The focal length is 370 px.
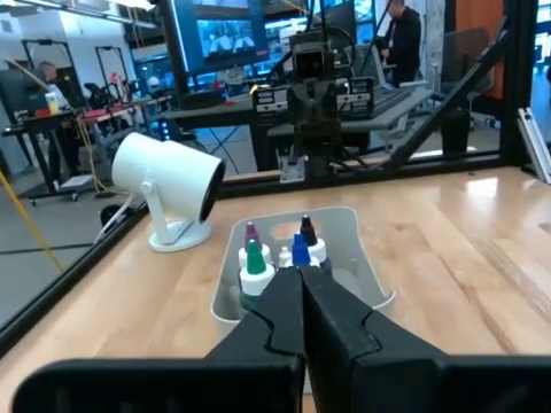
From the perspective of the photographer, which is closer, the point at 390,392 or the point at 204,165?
the point at 390,392

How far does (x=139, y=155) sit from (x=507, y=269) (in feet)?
1.661

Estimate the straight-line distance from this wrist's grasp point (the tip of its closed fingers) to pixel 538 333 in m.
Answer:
0.331

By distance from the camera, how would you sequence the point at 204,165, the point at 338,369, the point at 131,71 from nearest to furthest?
the point at 338,369 < the point at 204,165 < the point at 131,71

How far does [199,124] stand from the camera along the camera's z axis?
1.257m

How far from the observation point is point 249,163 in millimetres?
1288

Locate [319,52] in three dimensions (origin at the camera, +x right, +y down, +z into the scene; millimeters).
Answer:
(68, -241, 583)

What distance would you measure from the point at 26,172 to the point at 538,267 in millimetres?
5435

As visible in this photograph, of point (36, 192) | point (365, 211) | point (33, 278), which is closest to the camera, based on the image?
point (365, 211)

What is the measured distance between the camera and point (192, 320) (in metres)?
0.411

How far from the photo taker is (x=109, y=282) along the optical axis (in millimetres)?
518

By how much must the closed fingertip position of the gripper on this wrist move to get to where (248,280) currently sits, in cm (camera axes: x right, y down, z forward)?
(-2.6, 3.6, 17.3)

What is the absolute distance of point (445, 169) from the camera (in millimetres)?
760

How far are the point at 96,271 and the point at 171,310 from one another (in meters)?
0.193

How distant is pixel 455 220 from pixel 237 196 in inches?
16.66

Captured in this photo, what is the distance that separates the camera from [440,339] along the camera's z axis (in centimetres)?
34.1

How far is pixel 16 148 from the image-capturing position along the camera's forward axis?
4.378 metres

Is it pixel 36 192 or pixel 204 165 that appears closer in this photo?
pixel 204 165

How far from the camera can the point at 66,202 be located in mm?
3822

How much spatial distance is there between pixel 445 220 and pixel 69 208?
3847 mm

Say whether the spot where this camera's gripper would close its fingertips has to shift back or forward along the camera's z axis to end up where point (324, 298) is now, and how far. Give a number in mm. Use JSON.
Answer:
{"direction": "back", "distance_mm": 29}

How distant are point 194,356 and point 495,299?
0.307 meters

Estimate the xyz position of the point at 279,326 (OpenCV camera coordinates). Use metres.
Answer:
(0.001, 0.022, 0.067)

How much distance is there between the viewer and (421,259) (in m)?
0.470

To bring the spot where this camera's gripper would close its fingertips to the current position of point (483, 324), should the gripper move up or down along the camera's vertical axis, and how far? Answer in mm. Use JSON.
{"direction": "down", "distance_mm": 90}

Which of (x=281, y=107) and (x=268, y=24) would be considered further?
(x=268, y=24)

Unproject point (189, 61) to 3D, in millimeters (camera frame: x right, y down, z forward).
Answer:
(-288, -487, 1235)
